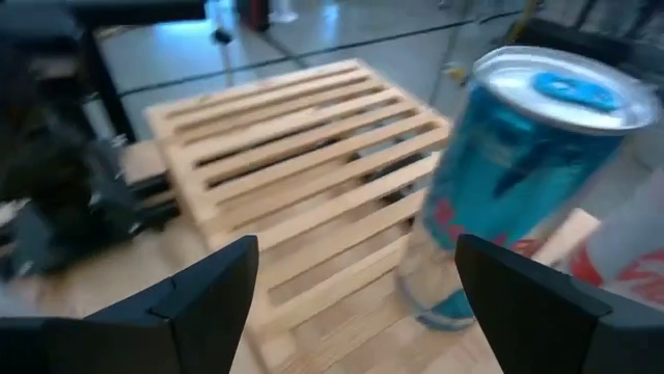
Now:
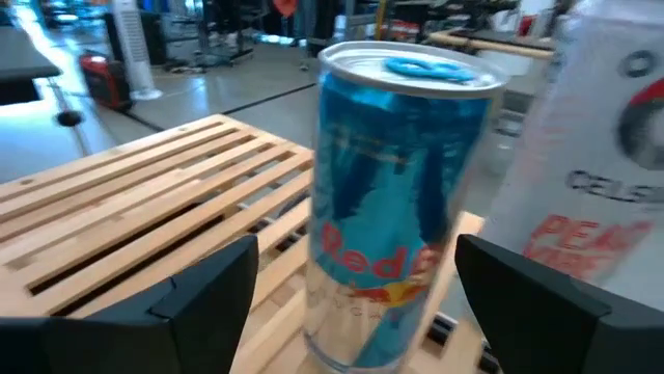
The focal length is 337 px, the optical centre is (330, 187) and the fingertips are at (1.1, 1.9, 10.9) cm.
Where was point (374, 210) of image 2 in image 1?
[489, 200]
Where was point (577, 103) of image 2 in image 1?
out of view
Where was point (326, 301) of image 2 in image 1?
[423, 256]
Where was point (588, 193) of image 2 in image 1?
out of view
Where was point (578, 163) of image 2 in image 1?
out of view
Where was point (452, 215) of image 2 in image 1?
[560, 218]
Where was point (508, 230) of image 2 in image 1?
[617, 242]
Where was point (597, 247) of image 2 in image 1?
out of view
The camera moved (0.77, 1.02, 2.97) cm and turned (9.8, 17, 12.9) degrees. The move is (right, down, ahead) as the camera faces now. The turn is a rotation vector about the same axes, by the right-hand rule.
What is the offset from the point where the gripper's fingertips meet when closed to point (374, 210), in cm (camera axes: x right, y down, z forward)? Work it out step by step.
Same point in image 1: (489, 200)
Lens distortion: small
With the camera's turn undone = (489, 200) rotated by (-9.8, -17, -12.9) degrees = (386, 232)
Shift in y = 232 − 210 = 22 px
Pixels from centre = 232 − 187 = 45 px
Depth = (focal length × move down − pixels from centre × move ahead) / shift = (337 × 1.02 − 45 × 2.97) / 22 = (343.74 − 133.65) / 22 = 210.09 / 22 = 9.5 cm
Right of the camera = (x − centre x) × depth / focal length = (374 − 330) × 9.5 / 337 = 1.2 cm
Down from the camera = (y − centre y) × depth / focal length = (210 − 187) × 9.5 / 337 = 0.6 cm
From the fingertips = (right, down, depth) − fingertips = (1.2, 0.6, 9.5) − (1.1, 1.9, 10.9) = (0.1, -1.3, -1.4) cm
Is that point where the fingertips would close? maybe
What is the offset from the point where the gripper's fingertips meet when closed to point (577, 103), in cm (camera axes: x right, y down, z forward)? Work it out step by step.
Same point in image 1: out of view, so can't triangulate
Depth by eye ≈ 11.0 cm
Right of the camera = (x − centre x) × depth / focal length = (577 − 330) × 11.0 / 337 = 8.1 cm
Down from the camera = (y − centre y) × depth / focal length = (103 − 187) × 11.0 / 337 = -2.7 cm
From the fingertips = (right, down, depth) − fingertips = (8.1, -2.7, 11.0) − (1.1, 1.9, 10.9) = (7.0, -4.6, 0.1) cm
Is that point where the fingertips would close? no
